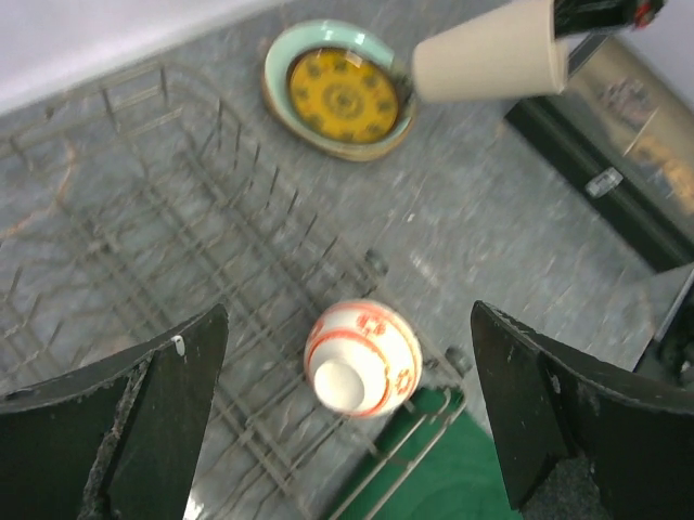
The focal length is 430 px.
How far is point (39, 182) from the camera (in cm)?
41.8
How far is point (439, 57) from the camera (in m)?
0.395
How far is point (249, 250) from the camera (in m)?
0.461
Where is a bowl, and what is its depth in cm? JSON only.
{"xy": [362, 356], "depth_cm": 35.6}
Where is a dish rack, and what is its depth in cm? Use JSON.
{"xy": [148, 211], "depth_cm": 44.0}
